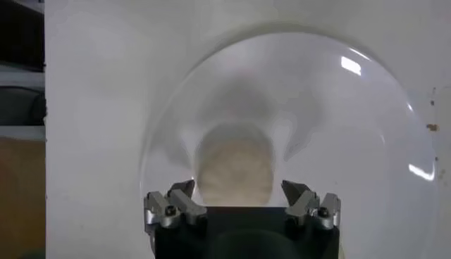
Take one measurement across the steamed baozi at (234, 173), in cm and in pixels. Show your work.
True size ≈ 8.2 cm
Edge pixels: (198, 173), (272, 173)
Size in the image = 272 - 198 = 74 px
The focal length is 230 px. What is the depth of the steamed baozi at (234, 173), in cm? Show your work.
Distance = focal length · true size / size in the image = 230 · 8.2 / 74 = 25.5 cm
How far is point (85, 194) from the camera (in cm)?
24.7
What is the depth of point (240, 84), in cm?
24.5
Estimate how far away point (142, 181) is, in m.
0.232
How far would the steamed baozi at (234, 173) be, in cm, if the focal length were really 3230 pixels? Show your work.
Distance = focal length · true size / size in the image = 3230 · 8.2 / 74 = 357.9 cm
